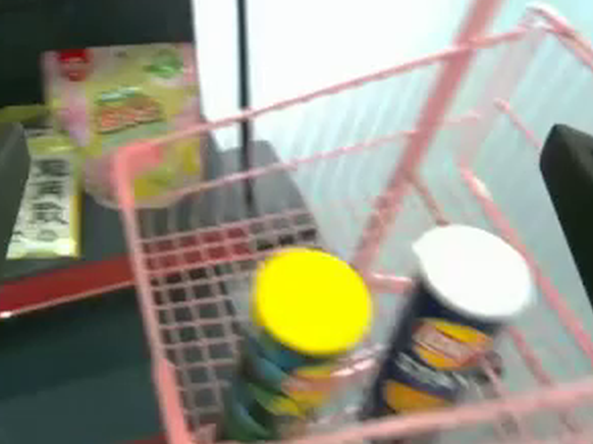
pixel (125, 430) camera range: 1.02 m.
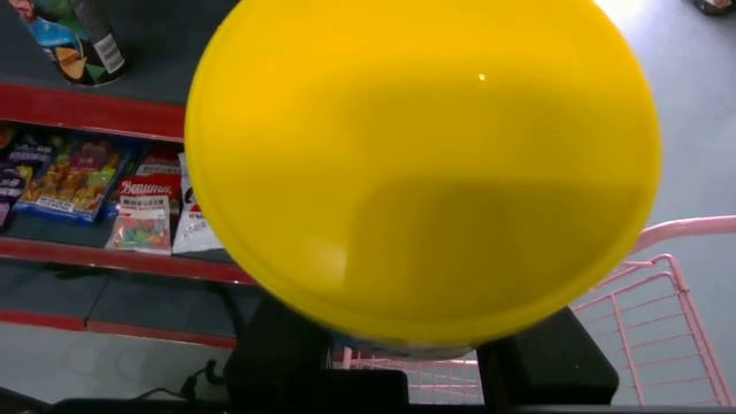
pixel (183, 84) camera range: 0.40 m.
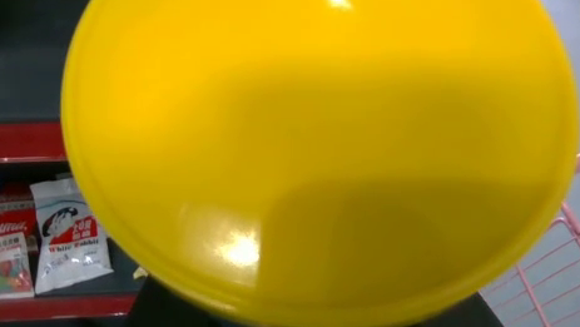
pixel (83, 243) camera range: 0.71 m.
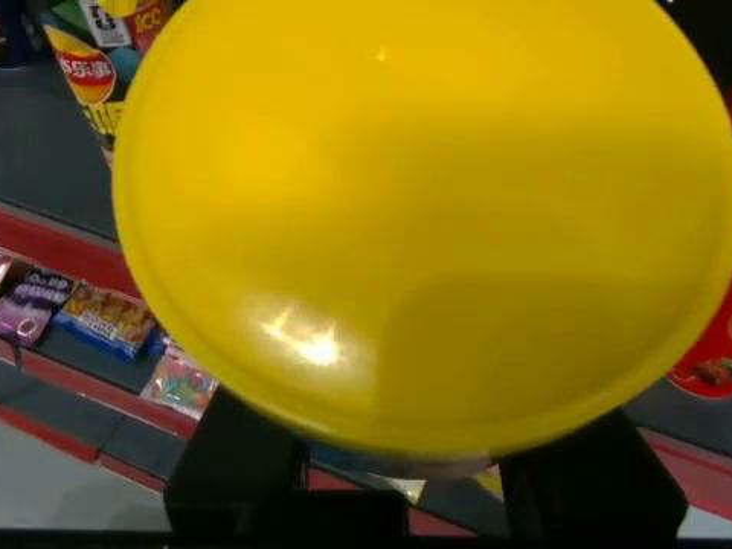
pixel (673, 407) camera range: 0.31 m.
